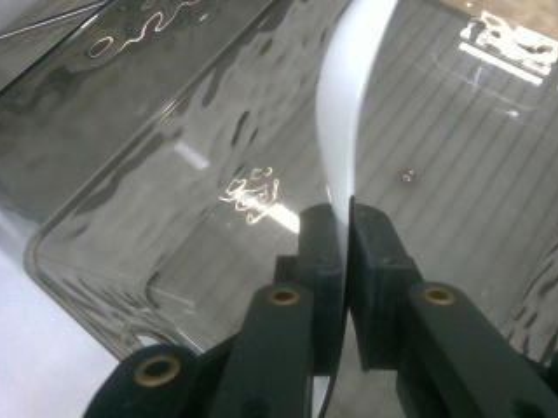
1. Checking: how far is the white spoon at (342, 114) from the point at (67, 349)?
~17.3 centimeters
2. Depth of the white spoon at (342, 114) from the viewer?
Approximately 9.5 centimeters.
3. Can you tell how far the point at (522, 23) is from the camera?
Maybe 21.6 centimeters.
